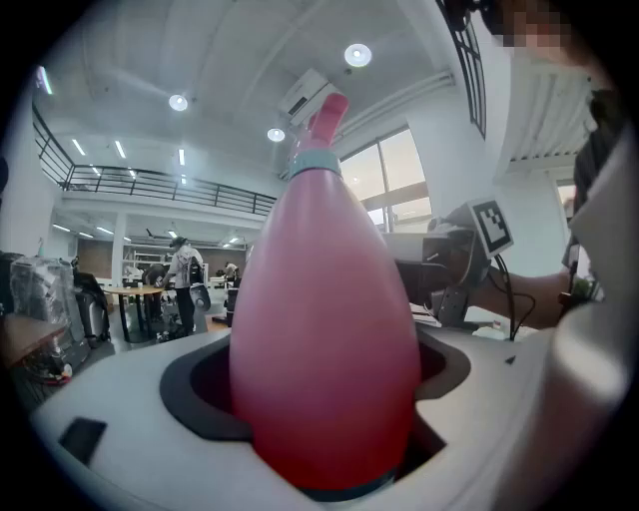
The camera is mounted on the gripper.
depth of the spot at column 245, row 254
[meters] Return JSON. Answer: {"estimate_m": 5.65}
